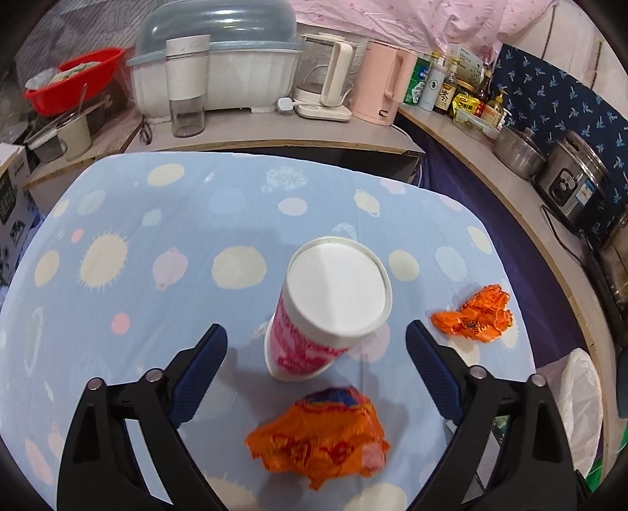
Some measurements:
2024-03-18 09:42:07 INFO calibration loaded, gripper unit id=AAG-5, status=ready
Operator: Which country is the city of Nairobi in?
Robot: Nairobi is in Kenya.
Operator: Let me know the depth of pixel (x=222, y=130).
Robot: Roughly 0.412 meters.
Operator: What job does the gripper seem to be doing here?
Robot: Probably clearing items off the table
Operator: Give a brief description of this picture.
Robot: A two-fingered gripper is held over a table with a light blue patterned cloth, where a pink and white cup and two crumpled orange wrappers sit, with kitchen items on counters behind.
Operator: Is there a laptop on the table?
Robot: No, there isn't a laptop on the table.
Operator: What's the depth to the blue spotted tablecloth @ (x=156, y=219)?
Robot: Roughly 0.208 meters.
Operator: How far into the scene is pixel (x=288, y=377), counting from the camera?
Robot: Roughly 0.144 meters.
Operator: How far is pixel (x=406, y=115) from me, looking through this camera?
Robot: Roughly 0.583 meters.
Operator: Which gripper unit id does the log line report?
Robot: The log line gives the gripper unit id as AAG-5.
